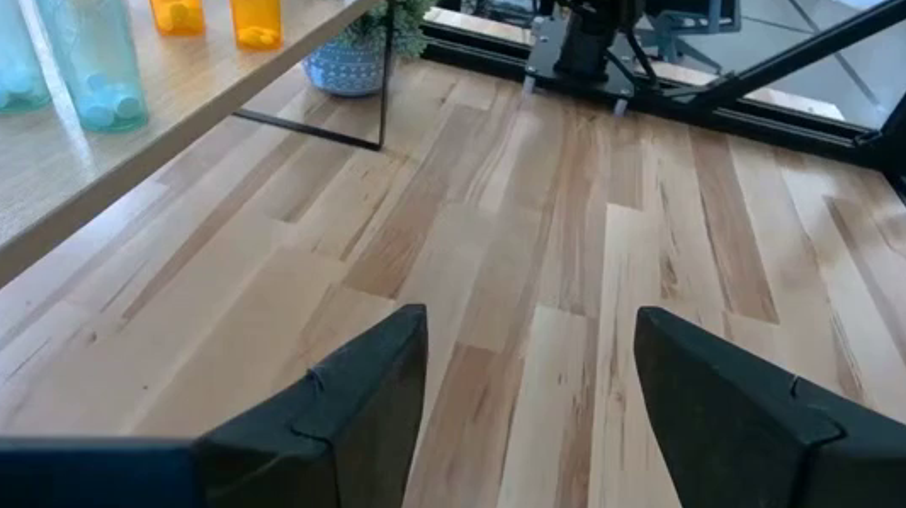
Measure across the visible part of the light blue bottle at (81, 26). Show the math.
True size ~ 2.6 cm
Edges: (50, 39), (126, 9)
Size in pixels = sqrt((126 - 50)**2 + (39 - 9)**2) = 82 px
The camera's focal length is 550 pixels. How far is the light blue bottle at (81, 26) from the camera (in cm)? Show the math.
Depth = focal length * true size / size in pixels = 550 * 2.6 / 82 = 17.4 cm
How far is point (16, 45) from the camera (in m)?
0.193
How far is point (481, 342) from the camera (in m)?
0.342
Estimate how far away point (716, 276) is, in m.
0.429
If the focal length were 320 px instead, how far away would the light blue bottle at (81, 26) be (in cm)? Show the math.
Depth = focal length * true size / size in pixels = 320 * 2.6 / 82 = 10.1 cm
